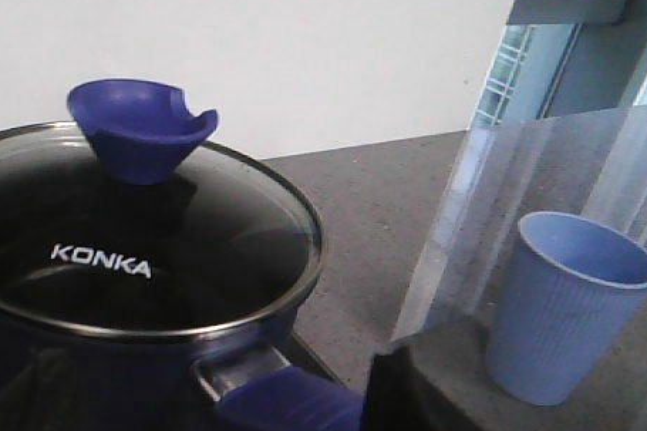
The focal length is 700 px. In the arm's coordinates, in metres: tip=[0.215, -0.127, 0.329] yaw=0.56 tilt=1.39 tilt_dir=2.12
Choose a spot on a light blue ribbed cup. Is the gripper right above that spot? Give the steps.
Light blue ribbed cup: at (576, 280)
Spot straight below the gripper: below the image
Gap right in the image ≈ 0.218 m
Gap up in the image ≈ 0.237 m
Image right, in the arm's axes = (cos(yaw), sin(yaw)) = (cos(0.56), sin(0.56)) = (0.847, 0.531)
Image up, in the arm's axes = (-sin(yaw), cos(yaw)) = (-0.531, 0.847)
Move = gap right * image right + gap up * image up = 0.218 * (0.847, 0.531) + 0.237 * (-0.531, 0.847) = (0.059, 0.316) m
New position = tip + move = (0.215, -0.127) + (0.059, 0.316) = (0.274, 0.189) m
Length of the move = sqrt(0.059^2 + 0.316^2) = 0.321 m
Lined up (within 0.02 m)? 0.321 >= 0.02, so no
